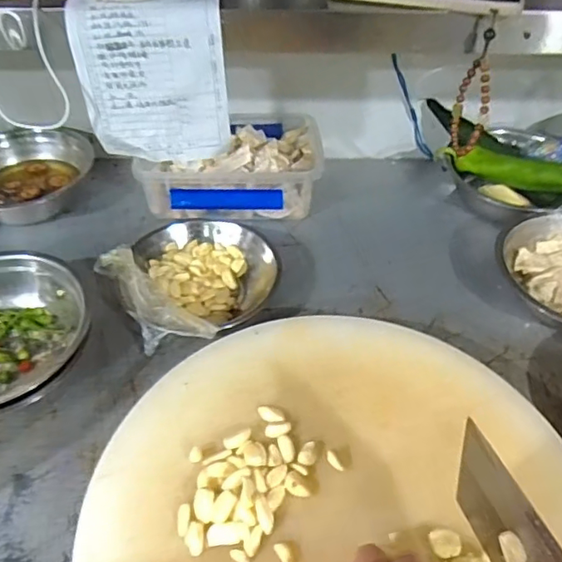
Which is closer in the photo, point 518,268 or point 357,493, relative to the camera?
point 357,493

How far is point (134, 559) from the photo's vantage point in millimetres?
421

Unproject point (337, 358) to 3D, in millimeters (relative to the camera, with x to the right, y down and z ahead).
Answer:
(57, 78, 554)

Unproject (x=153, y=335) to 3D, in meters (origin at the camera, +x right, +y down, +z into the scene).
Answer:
(-0.139, 0.059, 0.598)

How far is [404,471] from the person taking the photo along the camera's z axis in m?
0.47

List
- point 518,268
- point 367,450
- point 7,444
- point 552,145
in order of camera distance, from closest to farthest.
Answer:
point 367,450, point 7,444, point 518,268, point 552,145

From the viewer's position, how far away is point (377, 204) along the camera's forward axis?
0.80 meters

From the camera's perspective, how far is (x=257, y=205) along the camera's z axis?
758 millimetres

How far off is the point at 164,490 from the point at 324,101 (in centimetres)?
63.6

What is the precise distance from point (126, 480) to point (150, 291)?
0.23 metres

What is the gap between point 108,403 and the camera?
1.890ft

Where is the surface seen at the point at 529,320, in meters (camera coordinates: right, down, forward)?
(0.295, 0.047, 0.654)

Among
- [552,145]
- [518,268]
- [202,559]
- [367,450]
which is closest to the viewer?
[202,559]

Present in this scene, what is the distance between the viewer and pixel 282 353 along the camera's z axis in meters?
0.56

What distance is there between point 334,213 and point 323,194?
44mm

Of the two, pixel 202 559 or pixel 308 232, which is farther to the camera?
pixel 308 232

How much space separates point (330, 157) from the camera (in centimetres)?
89.9

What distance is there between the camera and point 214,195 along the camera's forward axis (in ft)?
2.46

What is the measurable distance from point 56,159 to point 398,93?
20.96 inches

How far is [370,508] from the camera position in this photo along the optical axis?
1.496 ft

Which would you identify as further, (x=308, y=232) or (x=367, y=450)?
(x=308, y=232)

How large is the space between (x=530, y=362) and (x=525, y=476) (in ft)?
0.61

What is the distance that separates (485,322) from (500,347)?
3.6 centimetres
